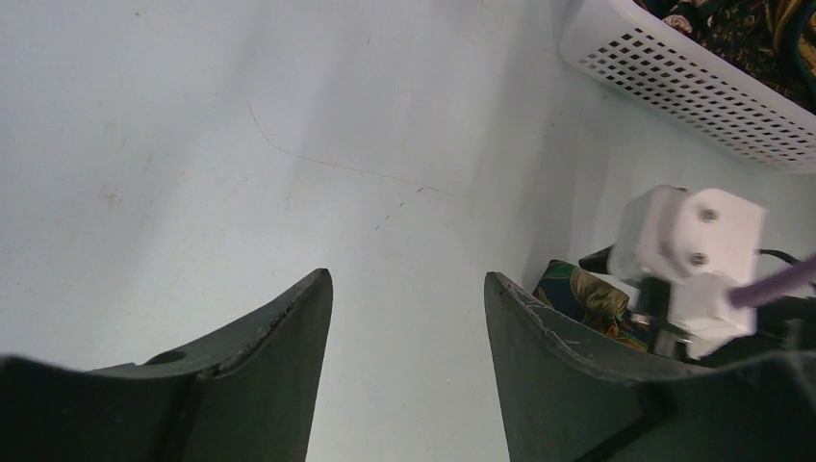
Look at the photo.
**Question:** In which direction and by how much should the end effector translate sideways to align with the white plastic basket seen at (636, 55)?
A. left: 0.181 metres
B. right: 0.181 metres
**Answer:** B

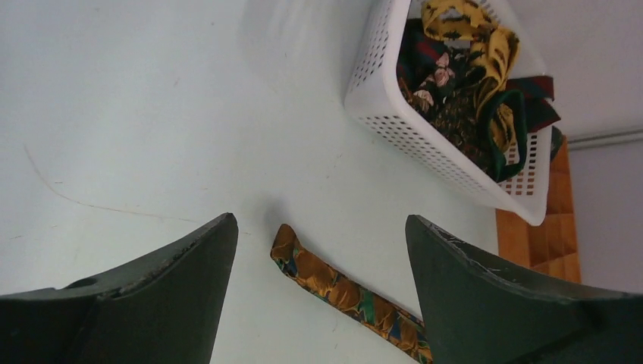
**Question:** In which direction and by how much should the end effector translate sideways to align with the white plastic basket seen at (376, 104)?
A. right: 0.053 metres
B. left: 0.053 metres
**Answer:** A

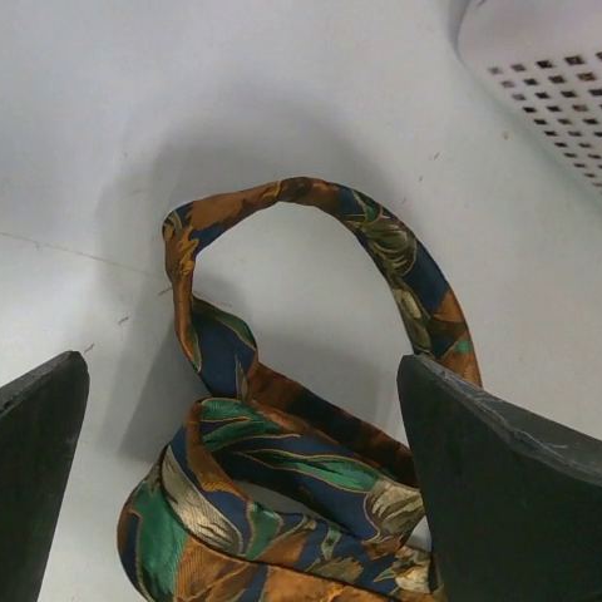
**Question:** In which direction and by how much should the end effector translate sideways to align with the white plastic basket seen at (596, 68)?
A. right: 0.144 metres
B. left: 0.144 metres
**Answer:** A

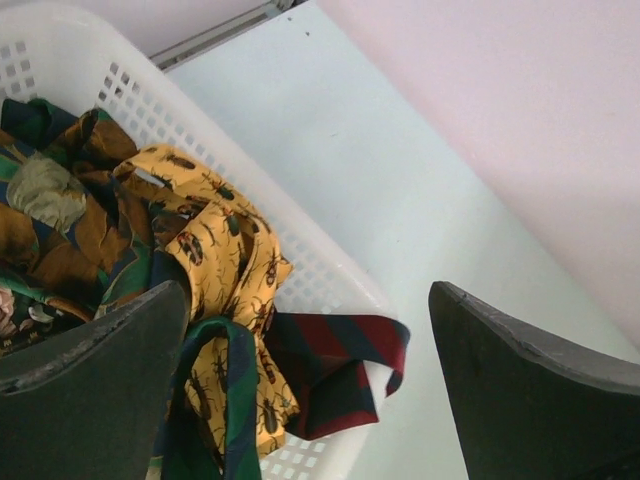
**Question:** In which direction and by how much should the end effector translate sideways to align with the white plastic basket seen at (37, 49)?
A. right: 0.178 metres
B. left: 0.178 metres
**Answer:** B

